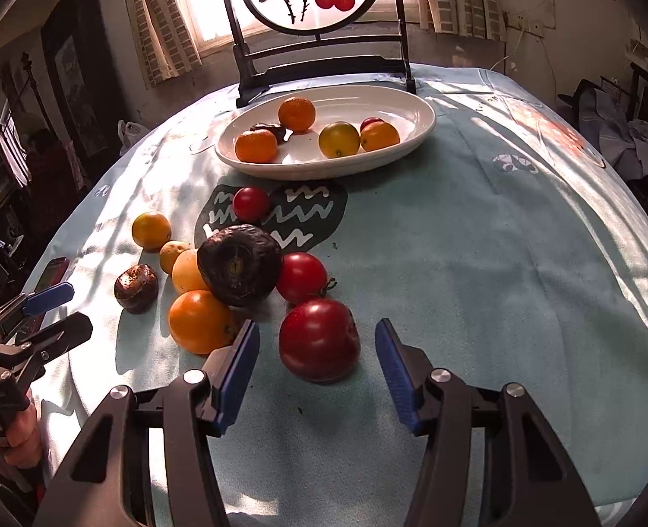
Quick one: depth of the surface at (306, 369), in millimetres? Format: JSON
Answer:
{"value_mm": 113}
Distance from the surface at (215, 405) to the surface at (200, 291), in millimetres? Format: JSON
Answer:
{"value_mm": 87}
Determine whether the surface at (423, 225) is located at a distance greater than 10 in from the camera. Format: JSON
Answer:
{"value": false}
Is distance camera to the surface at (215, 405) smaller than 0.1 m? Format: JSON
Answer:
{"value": true}
